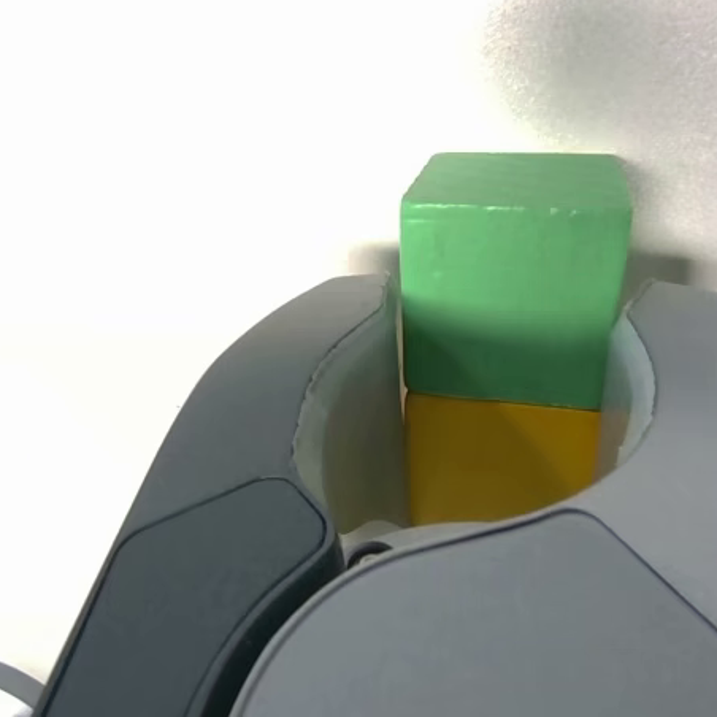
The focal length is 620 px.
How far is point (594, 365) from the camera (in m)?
0.108
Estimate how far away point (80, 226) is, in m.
0.171
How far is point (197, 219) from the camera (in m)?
0.162
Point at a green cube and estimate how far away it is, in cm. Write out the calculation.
Position in the image: (513, 237)
Endpoints: (402, 274), (621, 283)
Size in the image = √((621 - 402)² + (283 - 274)²) = 219 px
Actual size ≈ 3.7 cm
Depth = focal length · actual size / size in the image = 620 · 3.7 / 219 = 10.5 cm
